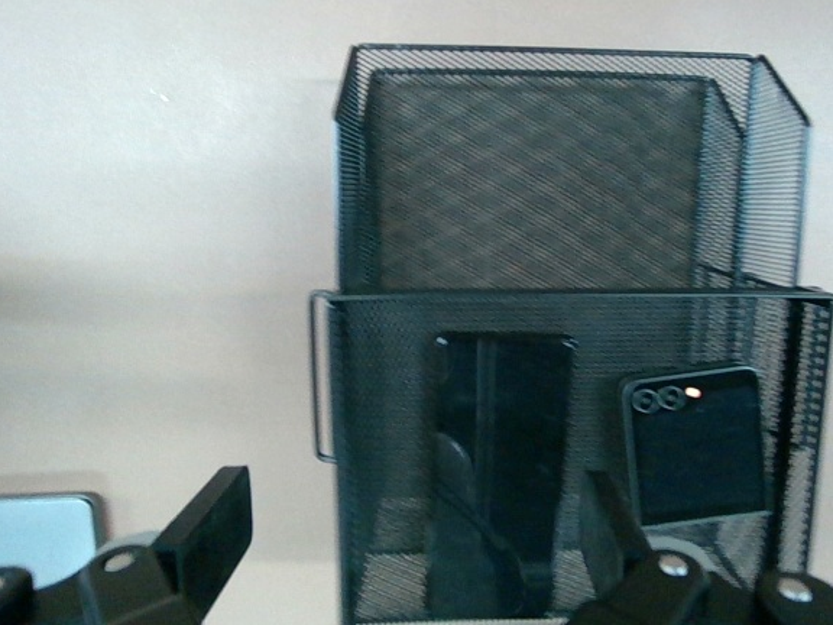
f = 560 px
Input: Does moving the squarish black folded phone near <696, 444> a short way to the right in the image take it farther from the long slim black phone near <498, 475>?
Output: yes
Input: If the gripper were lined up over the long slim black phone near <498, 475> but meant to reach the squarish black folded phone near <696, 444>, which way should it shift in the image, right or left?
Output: right
